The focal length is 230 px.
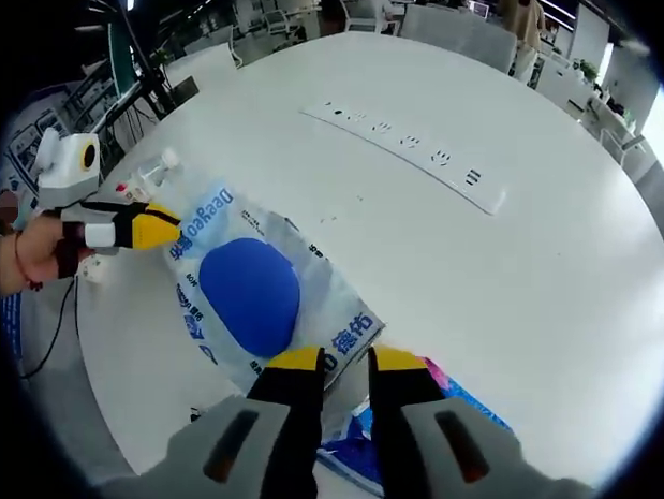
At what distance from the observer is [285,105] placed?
0.311 m

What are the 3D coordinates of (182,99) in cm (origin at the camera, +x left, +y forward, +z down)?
(141.3, 140.9, -138.1)

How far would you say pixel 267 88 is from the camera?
362 millimetres

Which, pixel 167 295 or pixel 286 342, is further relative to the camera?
pixel 167 295

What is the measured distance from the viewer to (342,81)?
0.333 metres

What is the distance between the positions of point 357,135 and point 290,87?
224mm

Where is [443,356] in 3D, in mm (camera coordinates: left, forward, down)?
(-82, 140, 81)

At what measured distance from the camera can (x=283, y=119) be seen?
0.290 metres

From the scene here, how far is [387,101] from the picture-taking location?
11.20 inches

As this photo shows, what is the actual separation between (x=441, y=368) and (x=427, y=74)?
0.507 m

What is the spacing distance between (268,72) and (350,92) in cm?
28.4

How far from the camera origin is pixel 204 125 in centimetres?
33.6

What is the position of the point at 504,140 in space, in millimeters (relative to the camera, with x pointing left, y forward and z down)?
(-251, 229, -160)

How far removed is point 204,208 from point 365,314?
0.589 feet

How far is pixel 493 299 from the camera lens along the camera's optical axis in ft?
0.494

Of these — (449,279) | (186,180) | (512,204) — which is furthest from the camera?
(186,180)

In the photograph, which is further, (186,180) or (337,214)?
(186,180)

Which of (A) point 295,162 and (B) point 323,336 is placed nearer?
(B) point 323,336

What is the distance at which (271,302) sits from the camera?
15.9 cm

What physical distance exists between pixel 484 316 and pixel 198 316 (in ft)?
0.788

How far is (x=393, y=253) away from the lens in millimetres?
181

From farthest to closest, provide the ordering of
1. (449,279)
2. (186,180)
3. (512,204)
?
(186,180) > (512,204) > (449,279)

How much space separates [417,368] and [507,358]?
0.120m
